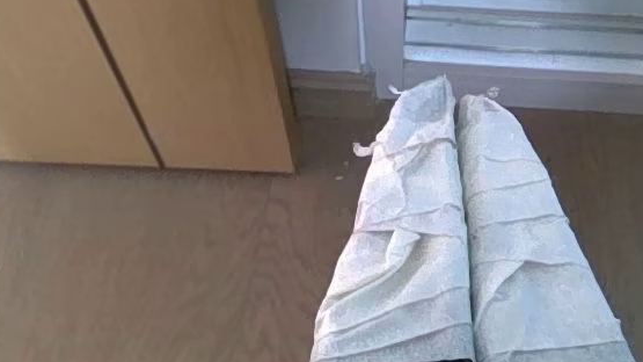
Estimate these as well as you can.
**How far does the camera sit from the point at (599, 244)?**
Approximately 80.4cm

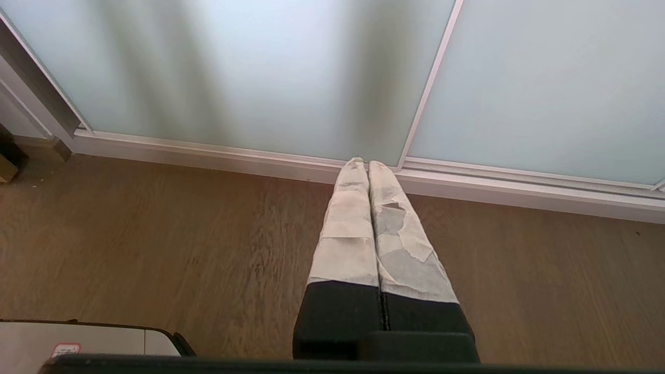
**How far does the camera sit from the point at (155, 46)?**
Approximately 62.6cm

